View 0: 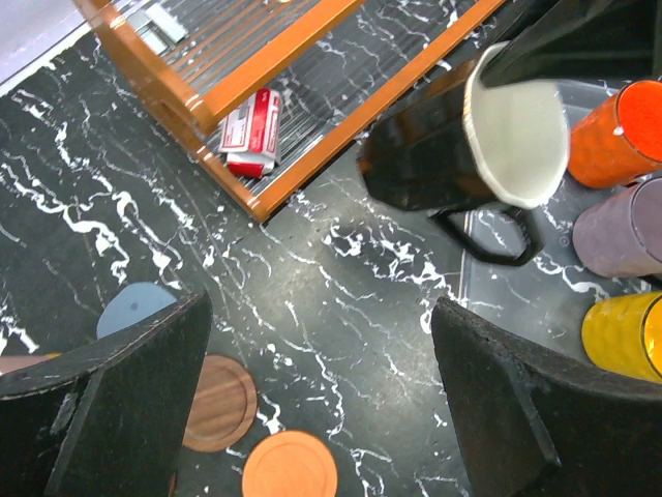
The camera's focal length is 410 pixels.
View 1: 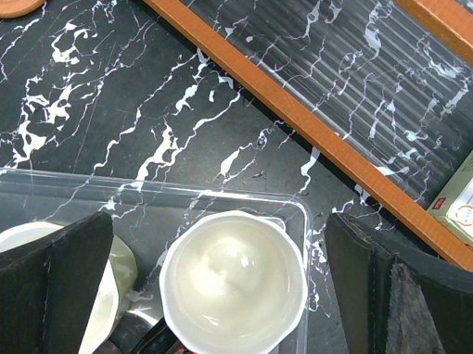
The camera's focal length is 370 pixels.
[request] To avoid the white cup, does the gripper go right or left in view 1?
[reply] left
